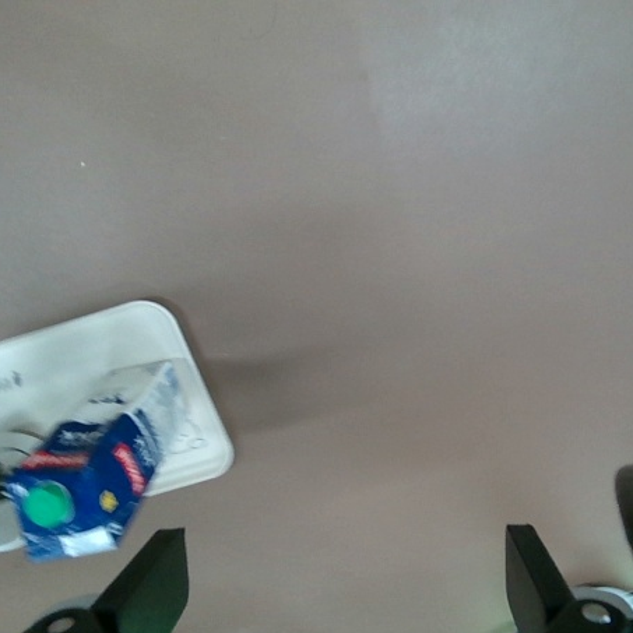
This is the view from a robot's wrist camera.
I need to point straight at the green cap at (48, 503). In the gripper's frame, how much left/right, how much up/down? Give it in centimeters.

Move the gripper 23.4 cm left and 9.0 cm down.

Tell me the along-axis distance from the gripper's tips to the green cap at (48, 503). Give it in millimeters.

226 mm in the pointing direction.

